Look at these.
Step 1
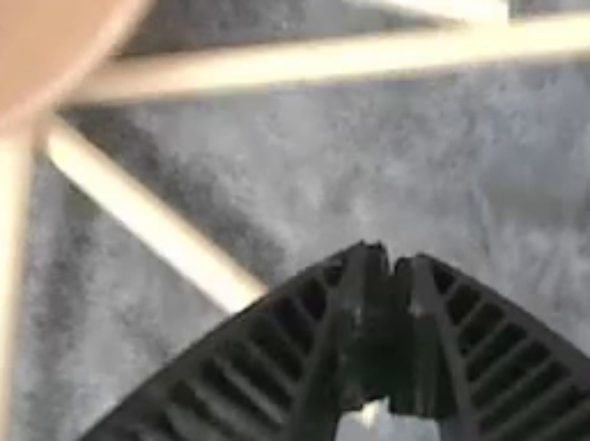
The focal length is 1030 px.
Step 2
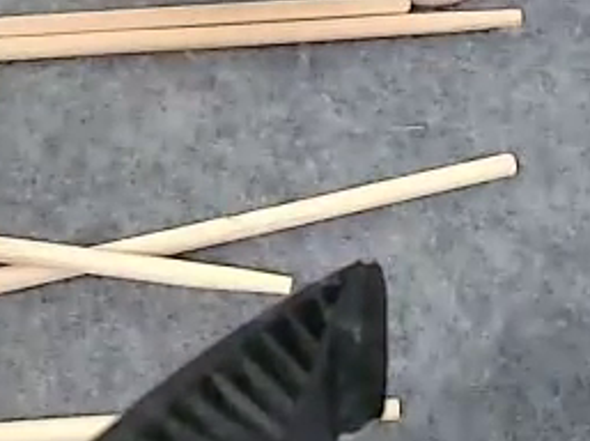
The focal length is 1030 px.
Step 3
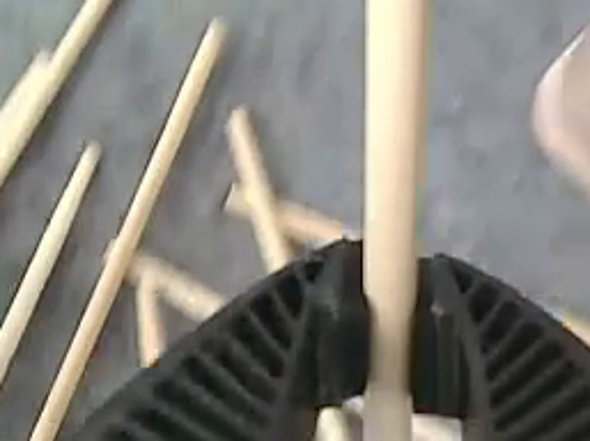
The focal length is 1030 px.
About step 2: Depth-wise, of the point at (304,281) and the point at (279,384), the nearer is the point at (279,384).
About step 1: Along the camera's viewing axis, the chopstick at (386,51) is 151 mm out.
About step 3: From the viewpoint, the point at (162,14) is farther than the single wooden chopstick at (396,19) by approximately 199 mm.
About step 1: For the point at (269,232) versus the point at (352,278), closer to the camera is the point at (352,278).
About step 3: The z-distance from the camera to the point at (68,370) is 295 mm.
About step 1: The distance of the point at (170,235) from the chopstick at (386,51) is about 41 mm.
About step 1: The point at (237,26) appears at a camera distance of 160 mm.
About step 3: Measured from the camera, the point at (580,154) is 288 mm away.
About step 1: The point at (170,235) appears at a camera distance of 155 mm.
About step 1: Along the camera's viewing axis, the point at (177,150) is 161 mm out.
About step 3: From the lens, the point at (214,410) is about 103 mm away.
